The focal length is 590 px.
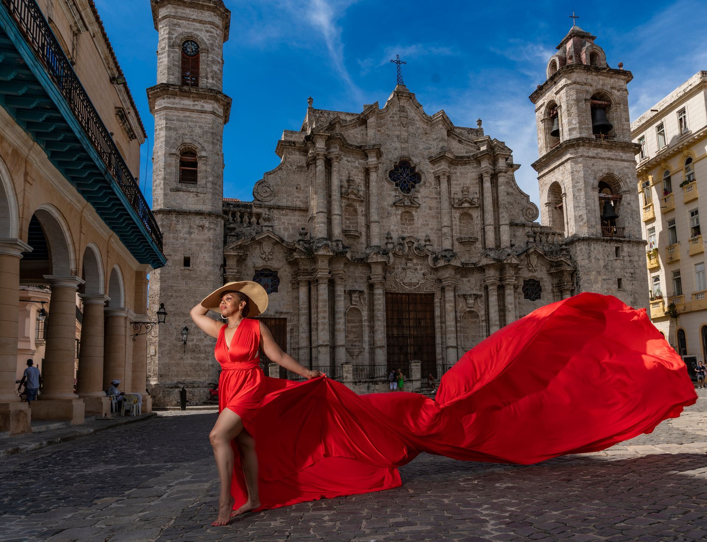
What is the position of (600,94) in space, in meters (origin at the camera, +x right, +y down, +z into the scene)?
(12.87, -9.18, 30.91)

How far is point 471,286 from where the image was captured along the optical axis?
28.2m

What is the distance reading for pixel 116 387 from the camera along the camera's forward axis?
17.6 m

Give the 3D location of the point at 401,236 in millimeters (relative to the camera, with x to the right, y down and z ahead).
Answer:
(2317, -1665, 28375)

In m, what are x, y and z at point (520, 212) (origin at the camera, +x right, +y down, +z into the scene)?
(8.45, -2.98, 30.06)

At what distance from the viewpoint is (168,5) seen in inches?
1008

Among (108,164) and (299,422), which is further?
(108,164)

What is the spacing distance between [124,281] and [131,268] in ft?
5.17

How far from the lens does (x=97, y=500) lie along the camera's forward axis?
5750mm

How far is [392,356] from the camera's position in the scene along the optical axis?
2664 centimetres

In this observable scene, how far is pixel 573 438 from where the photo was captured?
6.39m

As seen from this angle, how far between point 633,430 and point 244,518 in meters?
4.24

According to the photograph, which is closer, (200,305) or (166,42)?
(200,305)

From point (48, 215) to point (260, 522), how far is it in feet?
33.1

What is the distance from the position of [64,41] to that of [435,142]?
19.0 meters

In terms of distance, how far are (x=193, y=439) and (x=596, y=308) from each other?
7949mm

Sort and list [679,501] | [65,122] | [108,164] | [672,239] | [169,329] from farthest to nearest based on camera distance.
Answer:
[672,239] > [169,329] > [108,164] > [65,122] > [679,501]

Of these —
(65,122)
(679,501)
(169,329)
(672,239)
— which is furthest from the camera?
(672,239)

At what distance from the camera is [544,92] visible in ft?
105

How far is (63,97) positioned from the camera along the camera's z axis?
1011 cm

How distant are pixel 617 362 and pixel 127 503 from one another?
5425mm

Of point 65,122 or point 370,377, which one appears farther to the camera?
point 370,377

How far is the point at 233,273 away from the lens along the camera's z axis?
24.6 m
